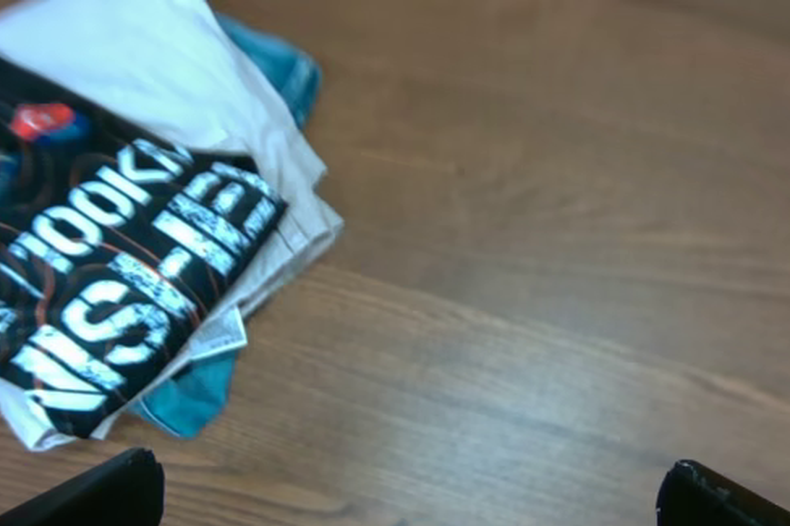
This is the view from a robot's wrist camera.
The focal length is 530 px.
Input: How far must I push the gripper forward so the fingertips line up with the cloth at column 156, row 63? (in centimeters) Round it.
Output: The approach depth from the fingertips to the cloth at column 156, row 63 is about 32 centimeters.
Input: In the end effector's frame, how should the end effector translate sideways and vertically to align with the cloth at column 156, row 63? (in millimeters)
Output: To line the gripper up with the cloth at column 156, row 63 in its own frame, it should move 176 millimeters to the left and 56 millimeters up.
